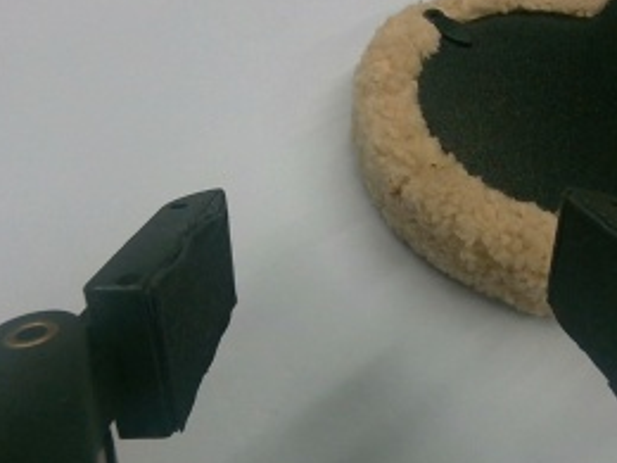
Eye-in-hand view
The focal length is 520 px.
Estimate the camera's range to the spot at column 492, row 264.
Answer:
13.3 centimeters.
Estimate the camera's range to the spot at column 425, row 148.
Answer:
14.7 centimeters.
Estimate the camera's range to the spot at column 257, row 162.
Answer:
18.4 centimeters.
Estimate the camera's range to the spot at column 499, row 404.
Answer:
13.5 centimeters.
